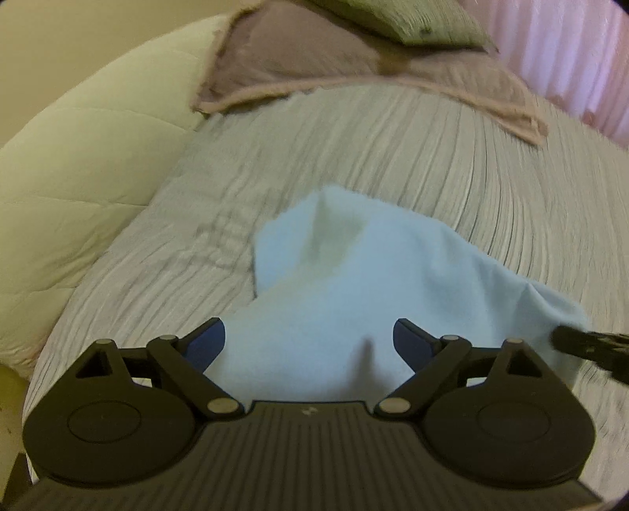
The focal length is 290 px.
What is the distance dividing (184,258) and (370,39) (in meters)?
0.425

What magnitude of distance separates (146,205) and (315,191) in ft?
0.885

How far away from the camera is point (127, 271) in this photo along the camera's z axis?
33.2 centimetres

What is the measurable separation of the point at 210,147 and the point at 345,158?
7.70 inches

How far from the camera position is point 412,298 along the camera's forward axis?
21.6cm

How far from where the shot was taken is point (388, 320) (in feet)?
0.676

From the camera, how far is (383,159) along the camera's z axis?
30.8 cm

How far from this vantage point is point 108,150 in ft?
1.070

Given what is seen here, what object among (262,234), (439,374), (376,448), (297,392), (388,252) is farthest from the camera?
(262,234)

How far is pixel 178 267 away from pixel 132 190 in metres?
0.168

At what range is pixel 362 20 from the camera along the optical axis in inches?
13.86

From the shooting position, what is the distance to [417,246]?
0.756 feet

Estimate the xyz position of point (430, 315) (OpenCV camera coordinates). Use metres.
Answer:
(0.095, 0.044, 0.212)

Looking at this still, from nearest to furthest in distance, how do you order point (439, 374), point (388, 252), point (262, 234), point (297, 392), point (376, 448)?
point (376, 448) → point (439, 374) → point (297, 392) → point (388, 252) → point (262, 234)

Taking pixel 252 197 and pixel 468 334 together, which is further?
pixel 252 197

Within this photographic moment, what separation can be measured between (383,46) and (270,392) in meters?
0.485

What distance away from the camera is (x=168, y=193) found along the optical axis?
0.377m

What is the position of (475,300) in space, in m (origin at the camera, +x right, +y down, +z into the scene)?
(0.138, 0.036, 0.215)

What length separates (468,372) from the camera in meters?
0.080

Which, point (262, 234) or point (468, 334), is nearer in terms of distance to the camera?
point (468, 334)

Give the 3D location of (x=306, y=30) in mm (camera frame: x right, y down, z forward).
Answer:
(-2, -352, 359)

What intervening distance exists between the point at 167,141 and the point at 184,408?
438 mm

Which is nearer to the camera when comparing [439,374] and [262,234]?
[439,374]
